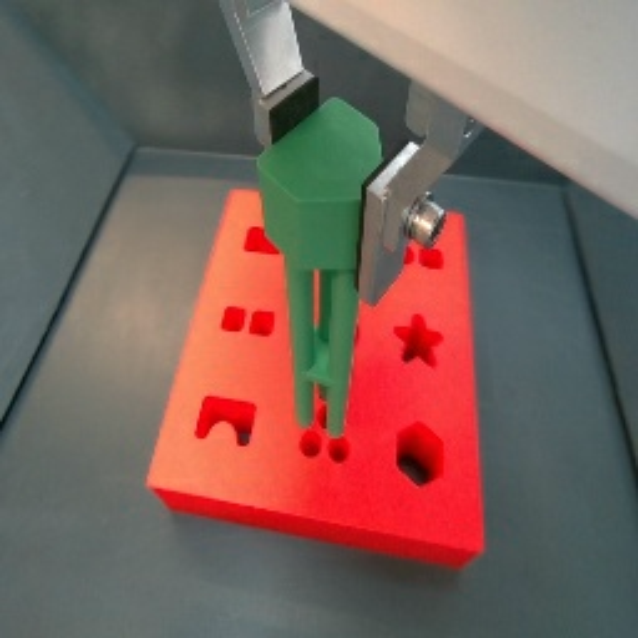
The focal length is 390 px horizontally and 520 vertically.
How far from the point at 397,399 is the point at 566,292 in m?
0.225

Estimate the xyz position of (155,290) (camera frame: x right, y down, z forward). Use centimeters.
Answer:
(-16.1, -2.2, 40.0)

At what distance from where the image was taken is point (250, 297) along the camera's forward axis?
0.333 meters

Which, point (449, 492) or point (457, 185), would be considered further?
point (457, 185)

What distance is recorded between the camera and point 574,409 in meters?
0.333

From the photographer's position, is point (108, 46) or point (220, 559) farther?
point (108, 46)

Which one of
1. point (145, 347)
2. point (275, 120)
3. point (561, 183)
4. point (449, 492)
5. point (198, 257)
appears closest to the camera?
point (275, 120)

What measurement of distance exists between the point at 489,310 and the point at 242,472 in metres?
0.263

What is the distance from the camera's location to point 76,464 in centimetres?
32.3

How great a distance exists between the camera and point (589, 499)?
0.989 ft

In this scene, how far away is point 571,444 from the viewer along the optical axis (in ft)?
1.052

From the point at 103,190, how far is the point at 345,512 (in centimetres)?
39.3

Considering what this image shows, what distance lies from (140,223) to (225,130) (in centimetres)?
13.1

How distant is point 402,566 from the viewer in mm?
284

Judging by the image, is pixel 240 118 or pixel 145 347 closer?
pixel 145 347

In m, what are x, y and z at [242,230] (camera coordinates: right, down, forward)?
(-0.065, -0.062, 0.367)

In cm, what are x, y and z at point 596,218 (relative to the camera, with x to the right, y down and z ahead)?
(29.2, -7.7, 39.4)

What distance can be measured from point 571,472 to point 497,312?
0.122 m

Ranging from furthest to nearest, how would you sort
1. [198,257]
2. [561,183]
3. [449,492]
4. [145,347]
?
[561,183] > [198,257] > [145,347] > [449,492]

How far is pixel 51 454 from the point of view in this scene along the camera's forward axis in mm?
326

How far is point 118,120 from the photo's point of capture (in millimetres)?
488

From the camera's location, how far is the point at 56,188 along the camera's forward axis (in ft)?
1.369

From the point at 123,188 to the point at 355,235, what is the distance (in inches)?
16.79
